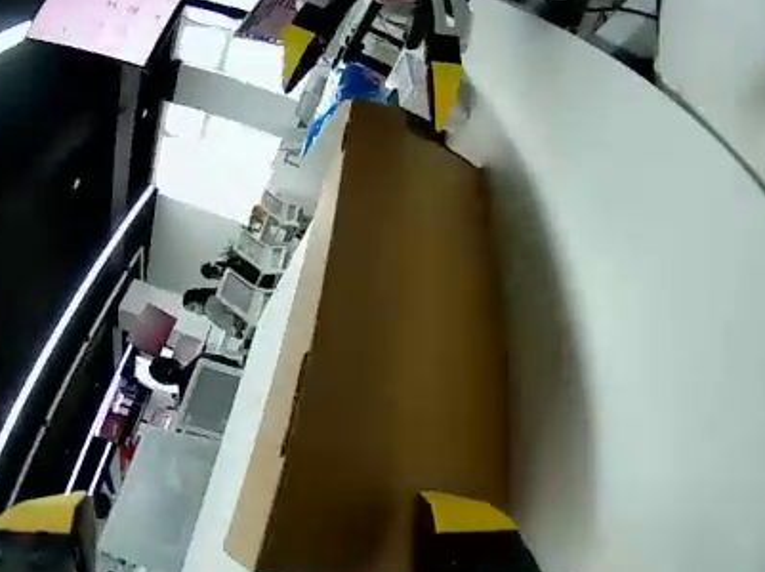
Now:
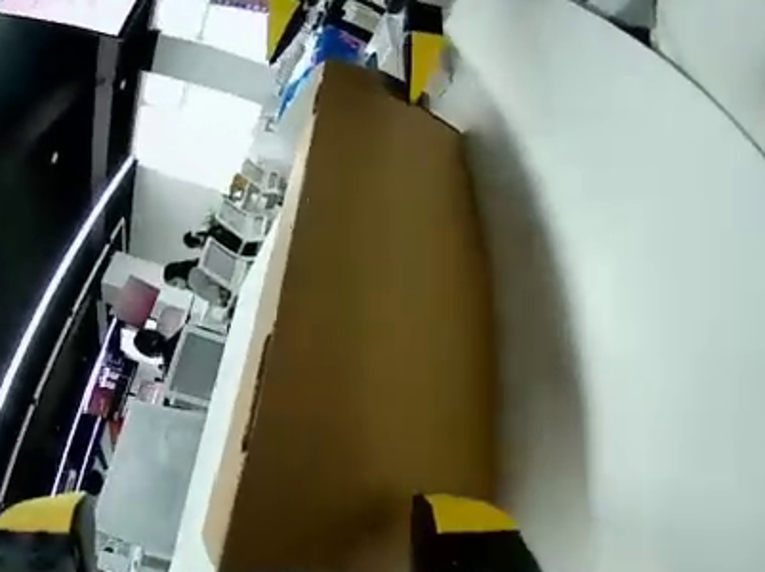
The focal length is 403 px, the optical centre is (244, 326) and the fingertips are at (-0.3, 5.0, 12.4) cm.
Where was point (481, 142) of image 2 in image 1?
[496, 176]
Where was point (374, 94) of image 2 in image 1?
[398, 131]
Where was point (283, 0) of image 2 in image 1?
[300, 33]
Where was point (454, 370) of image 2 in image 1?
[471, 384]
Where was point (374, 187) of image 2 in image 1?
[399, 215]
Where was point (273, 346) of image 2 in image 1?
[310, 363]
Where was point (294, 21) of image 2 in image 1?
[309, 52]
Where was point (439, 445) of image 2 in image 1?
[458, 454]
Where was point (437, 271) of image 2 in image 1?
[455, 294]
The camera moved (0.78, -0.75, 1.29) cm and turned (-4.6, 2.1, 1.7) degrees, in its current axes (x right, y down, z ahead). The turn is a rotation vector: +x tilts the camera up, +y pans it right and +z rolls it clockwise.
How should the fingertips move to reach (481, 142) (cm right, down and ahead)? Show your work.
Same point in image 1: (496, 176)
Lens distortion: too large to triangulate
Depth ≈ 22.6 cm
Right of the camera ≈ 16.8 cm
Down from the camera ≈ -13.0 cm
Offset = (right, down, depth) − fingertips = (16.8, -13.0, 22.6) − (-0.3, 5.0, 12.4) = (17.1, -18.0, 10.2) cm
Is that point where the fingertips would close? no
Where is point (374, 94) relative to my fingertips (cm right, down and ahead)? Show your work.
Same point in image 1: (398, 131)
Lens distortion: too large to triangulate
Depth ≈ 21.7 cm
Right of the camera ≈ 8.4 cm
Down from the camera ≈ -14.9 cm
Offset = (right, down, depth) − fingertips = (8.4, -14.9, 21.7) − (-0.3, 5.0, 12.4) = (8.7, -19.9, 9.3) cm
Is that point where the fingertips would close? no
